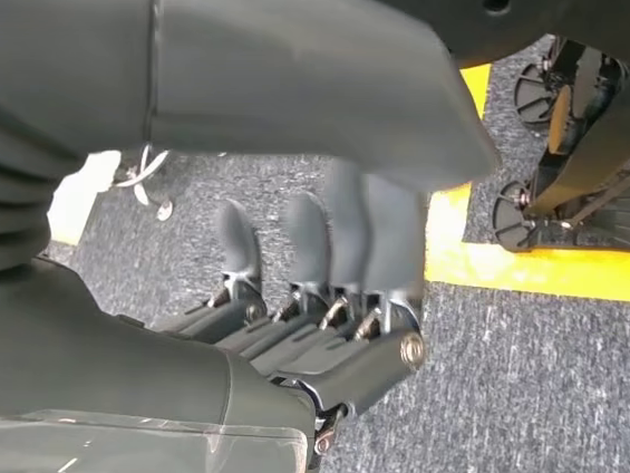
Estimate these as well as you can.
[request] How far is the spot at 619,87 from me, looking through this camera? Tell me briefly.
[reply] It's roughly 287 mm from the lens.
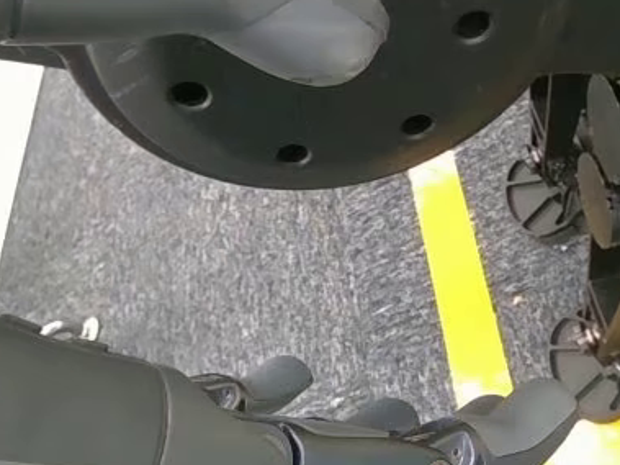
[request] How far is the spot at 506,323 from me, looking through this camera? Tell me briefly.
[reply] It's roughly 702 mm from the lens.
